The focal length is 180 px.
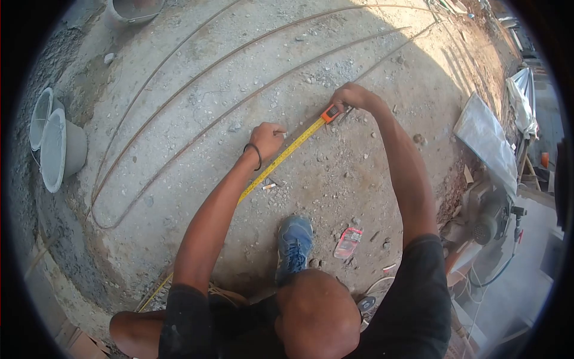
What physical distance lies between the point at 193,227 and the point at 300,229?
307 mm

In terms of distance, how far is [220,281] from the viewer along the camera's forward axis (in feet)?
1.796

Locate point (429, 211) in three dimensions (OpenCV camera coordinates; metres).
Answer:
(0.222, 0.042, 0.227)

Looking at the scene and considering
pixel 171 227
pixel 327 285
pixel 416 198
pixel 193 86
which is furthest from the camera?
pixel 171 227

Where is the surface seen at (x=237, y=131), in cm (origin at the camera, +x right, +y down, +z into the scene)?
(-13.9, -14.2, 46.7)

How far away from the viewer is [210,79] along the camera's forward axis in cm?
40.5

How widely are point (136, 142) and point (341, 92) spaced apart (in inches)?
22.26

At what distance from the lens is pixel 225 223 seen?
290mm

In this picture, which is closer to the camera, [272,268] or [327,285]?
[327,285]

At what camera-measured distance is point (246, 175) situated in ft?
1.102

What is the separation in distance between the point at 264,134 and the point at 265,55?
26.5 cm

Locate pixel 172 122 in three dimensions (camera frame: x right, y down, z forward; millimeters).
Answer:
(-320, -169, 407)

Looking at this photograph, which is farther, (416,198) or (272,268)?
(272,268)

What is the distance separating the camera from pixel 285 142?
0.488 m

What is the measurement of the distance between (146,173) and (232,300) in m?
0.476

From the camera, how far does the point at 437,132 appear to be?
57.2cm

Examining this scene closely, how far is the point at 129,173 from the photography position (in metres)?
0.393

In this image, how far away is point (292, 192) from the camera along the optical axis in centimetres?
52.9

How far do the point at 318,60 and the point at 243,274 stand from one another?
0.712m

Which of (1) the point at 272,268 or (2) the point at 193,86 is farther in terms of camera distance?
(1) the point at 272,268

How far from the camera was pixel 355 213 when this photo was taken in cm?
59.0

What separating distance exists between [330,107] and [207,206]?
1.131 feet

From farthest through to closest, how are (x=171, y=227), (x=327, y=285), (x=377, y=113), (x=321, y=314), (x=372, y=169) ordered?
(x=372, y=169) > (x=171, y=227) > (x=377, y=113) > (x=327, y=285) > (x=321, y=314)
